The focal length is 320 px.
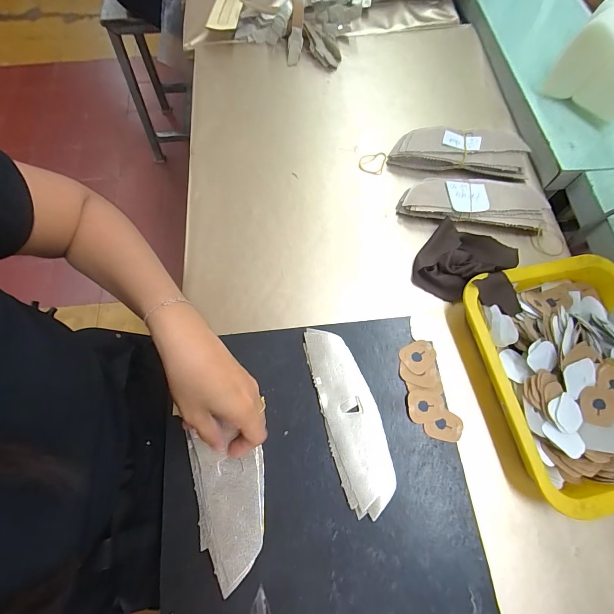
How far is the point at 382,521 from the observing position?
310 mm

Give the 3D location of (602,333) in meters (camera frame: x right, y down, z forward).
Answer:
(0.347, 0.031, 0.374)

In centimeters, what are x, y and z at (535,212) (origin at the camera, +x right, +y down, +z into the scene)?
(31.0, -12.8, 43.3)

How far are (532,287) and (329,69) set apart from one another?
489 millimetres

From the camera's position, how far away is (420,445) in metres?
0.333

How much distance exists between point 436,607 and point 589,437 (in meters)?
0.223

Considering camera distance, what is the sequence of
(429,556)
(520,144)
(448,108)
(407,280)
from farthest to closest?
(448,108), (520,144), (407,280), (429,556)

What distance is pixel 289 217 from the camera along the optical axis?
18.22 inches

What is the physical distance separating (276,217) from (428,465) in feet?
1.194

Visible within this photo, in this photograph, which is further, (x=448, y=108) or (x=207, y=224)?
(x=448, y=108)

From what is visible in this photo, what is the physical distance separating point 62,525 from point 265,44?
725 mm

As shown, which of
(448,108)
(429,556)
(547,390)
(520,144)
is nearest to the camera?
(429,556)

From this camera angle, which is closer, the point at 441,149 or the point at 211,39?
the point at 441,149

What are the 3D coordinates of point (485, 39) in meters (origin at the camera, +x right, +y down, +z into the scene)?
(0.310, -0.466, 0.554)

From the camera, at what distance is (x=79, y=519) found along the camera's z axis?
0.686 ft

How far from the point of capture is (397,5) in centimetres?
60.7

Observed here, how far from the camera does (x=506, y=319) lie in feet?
1.196

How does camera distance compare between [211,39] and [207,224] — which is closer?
[207,224]

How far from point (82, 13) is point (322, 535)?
99.56 inches

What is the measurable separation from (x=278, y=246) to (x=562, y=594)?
482 mm

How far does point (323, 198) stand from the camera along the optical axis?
470 millimetres

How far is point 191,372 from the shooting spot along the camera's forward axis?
9.92 inches

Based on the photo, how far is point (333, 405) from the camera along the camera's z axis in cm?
34.3
